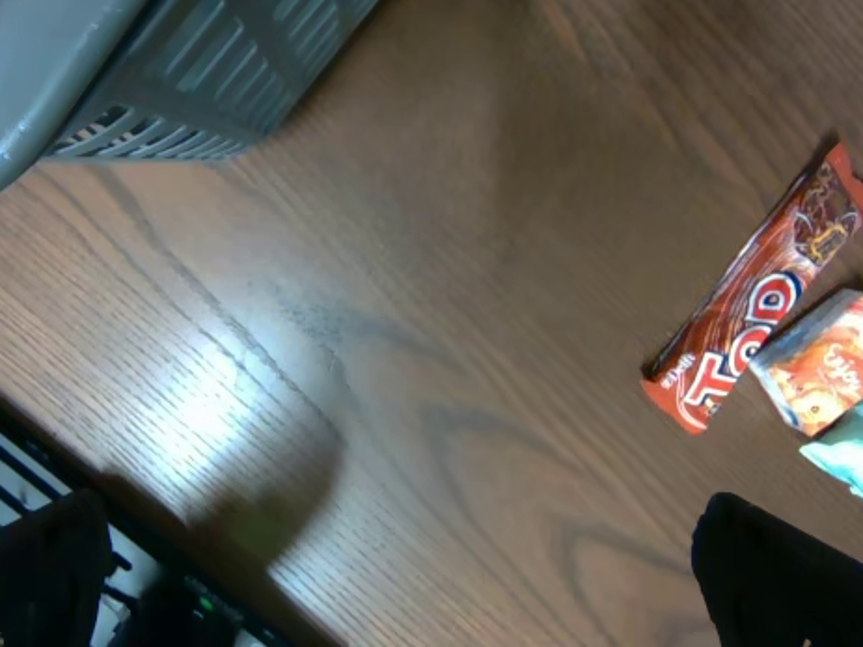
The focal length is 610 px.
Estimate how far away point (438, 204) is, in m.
0.357
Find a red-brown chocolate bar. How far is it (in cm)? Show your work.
Location: (819, 215)
Edges: (666, 411), (851, 173)
Size in pixels = √((851 − 666)² + (411 − 173)²) = 301 px
Real size ≈ 17.1 cm
Depth = focal length × real size / size in pixels = 610 × 17.1 / 301 = 34.7 cm
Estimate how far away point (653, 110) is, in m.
0.350
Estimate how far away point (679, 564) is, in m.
0.384
